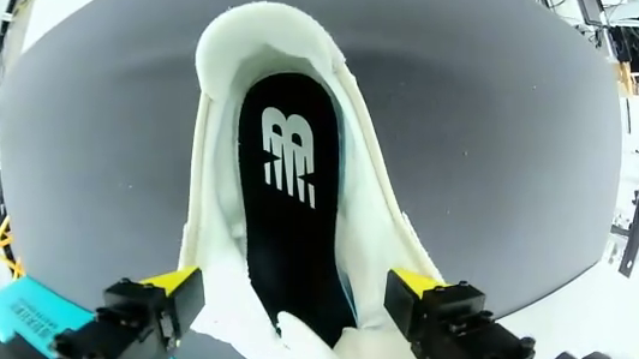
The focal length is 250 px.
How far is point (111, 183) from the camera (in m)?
0.199
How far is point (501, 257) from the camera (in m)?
0.192
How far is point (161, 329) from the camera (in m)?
0.064
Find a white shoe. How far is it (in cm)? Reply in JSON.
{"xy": [298, 229], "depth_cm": 15.1}
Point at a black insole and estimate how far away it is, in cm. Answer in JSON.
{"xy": [287, 127], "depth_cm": 14.0}
